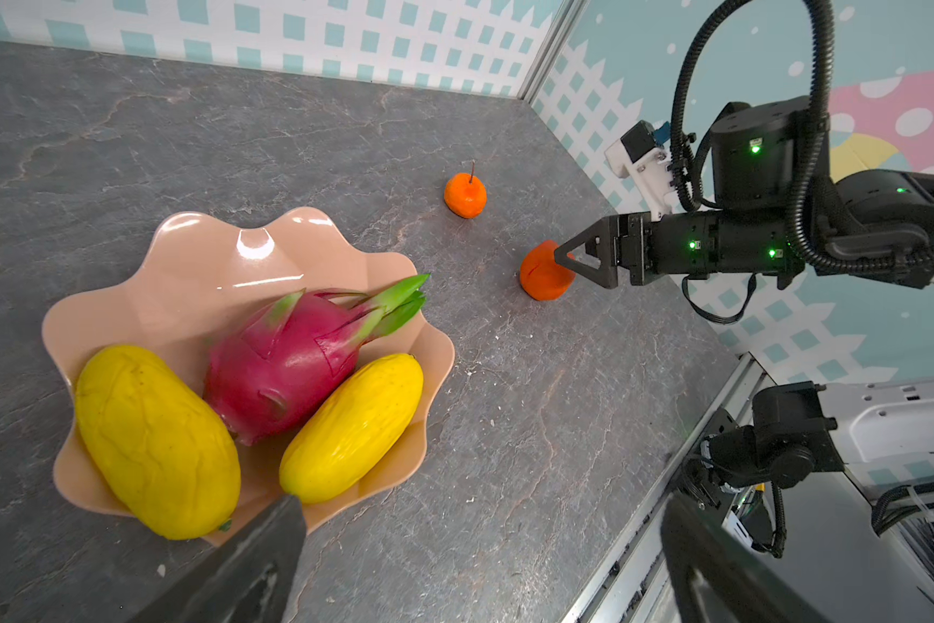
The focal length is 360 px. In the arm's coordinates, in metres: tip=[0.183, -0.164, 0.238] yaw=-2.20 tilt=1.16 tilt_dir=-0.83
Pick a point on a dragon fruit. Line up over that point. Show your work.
Dragon fruit: at (286, 359)
Where the gripper would land: (342, 576)
Gap right in the image ~ -0.071 m
Gap up in the image ~ 0.102 m
Image right, in the arm's axes = (cos(yaw), sin(yaw)) = (cos(-2.20), sin(-2.20)) = (-0.589, -0.808)
Image up, in the arm's axes = (-sin(yaw), cos(yaw)) = (0.808, -0.589)
Move = gap right * image right + gap up * image up = -0.071 * (-0.589, -0.808) + 0.102 * (0.808, -0.589) = (0.124, -0.003) m
New position = tip + move = (0.183, -0.164) + (0.124, -0.003) = (0.307, -0.167) m
Length of the move = sqrt(0.124**2 + (-0.003)**2) = 0.124 m
Already lined up (within 0.02 m)? 0.124 >= 0.02, so no
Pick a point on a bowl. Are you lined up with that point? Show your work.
Bowl: at (214, 270)
Where the gripper would land: (342, 576)
Gap right in the image ~ -0.148 m
Gap up in the image ~ 0.188 m
Image right, in the arm's axes = (cos(yaw), sin(yaw)) = (cos(-2.20), sin(-2.20)) = (-0.589, -0.808)
Image up, in the arm's axes = (-sin(yaw), cos(yaw)) = (0.808, -0.589)
Move = gap right * image right + gap up * image up = -0.148 * (-0.589, -0.808) + 0.188 * (0.808, -0.589) = (0.239, 0.009) m
New position = tip + move = (0.183, -0.164) + (0.239, 0.009) = (0.422, -0.155) m
Length of the move = sqrt(0.239**2 + 0.009**2) = 0.239 m
Lined up (within 0.02 m)? 0.239 >= 0.02, so no
